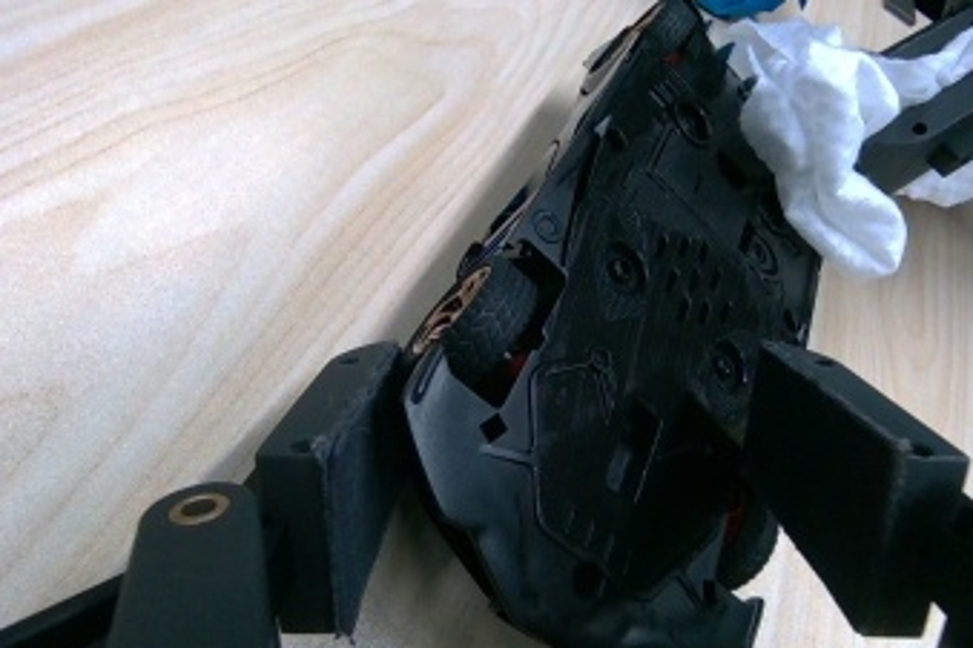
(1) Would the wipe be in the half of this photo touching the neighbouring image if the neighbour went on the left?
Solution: no
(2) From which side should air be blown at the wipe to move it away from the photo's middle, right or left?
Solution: left
